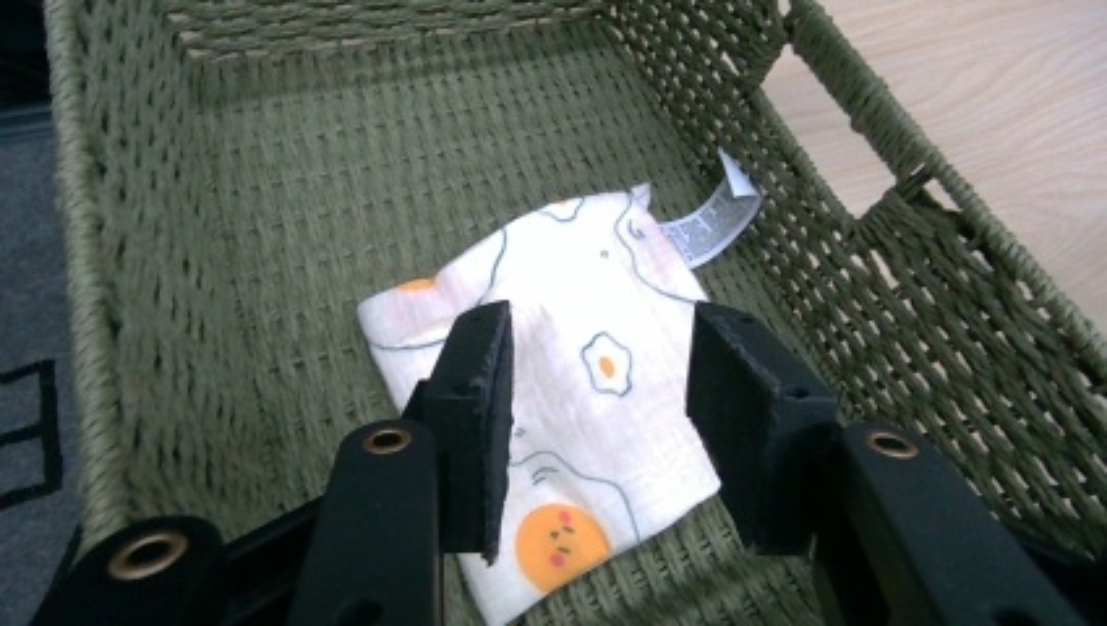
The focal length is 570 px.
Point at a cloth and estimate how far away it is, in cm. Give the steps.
Position in the image: (609, 468)
Endpoints: (498, 229), (631, 547)
Span in pixels = √((631 − 498)² + (547 − 229)²) = 345 px
Actual span ≈ 14.5 cm
Distance = focal length × actual span / span in pixels = 570 × 14.5 / 345 = 24.0 cm
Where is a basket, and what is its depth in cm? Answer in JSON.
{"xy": [306, 142], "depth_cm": 29.8}
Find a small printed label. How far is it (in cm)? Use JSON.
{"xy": [706, 230], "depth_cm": 30.1}
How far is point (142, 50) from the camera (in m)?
0.230
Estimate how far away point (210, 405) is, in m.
0.182
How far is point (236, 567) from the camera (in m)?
0.061
